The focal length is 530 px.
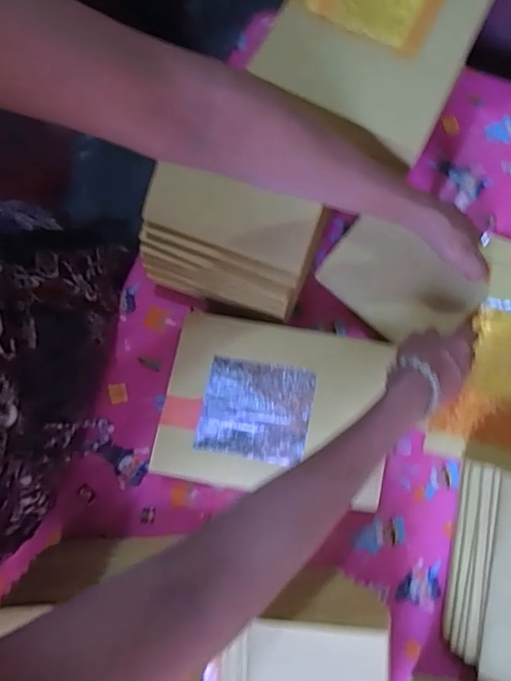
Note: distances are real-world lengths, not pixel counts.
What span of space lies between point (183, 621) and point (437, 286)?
388 mm

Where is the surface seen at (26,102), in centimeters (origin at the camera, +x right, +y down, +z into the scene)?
(-11.1, -12.6, 28.9)

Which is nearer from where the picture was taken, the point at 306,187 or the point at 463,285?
the point at 306,187

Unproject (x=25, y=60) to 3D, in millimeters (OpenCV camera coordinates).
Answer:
(-106, -140, 271)

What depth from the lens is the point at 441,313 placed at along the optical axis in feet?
1.799

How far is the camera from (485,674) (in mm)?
452

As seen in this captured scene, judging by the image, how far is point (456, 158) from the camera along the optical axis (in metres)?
0.590

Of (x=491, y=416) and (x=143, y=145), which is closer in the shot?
(x=143, y=145)

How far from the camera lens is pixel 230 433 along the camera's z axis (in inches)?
22.22

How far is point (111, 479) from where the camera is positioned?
0.648m

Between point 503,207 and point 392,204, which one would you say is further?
point 503,207

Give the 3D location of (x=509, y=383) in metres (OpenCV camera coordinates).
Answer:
(0.287, 0.044, 0.551)

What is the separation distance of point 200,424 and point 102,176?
2.907ft

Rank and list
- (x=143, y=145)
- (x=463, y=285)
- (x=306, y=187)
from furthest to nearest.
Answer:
(x=463, y=285)
(x=306, y=187)
(x=143, y=145)

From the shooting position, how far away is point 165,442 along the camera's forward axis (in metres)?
0.579

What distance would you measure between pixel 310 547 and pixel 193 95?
0.291 metres

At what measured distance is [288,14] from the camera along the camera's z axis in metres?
0.438

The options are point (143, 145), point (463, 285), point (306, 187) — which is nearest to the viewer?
point (143, 145)

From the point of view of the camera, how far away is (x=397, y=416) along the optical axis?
0.419m

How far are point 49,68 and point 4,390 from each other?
0.187 m

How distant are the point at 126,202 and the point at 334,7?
93.0 cm

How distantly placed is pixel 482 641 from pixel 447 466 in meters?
0.168

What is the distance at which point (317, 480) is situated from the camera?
0.386m
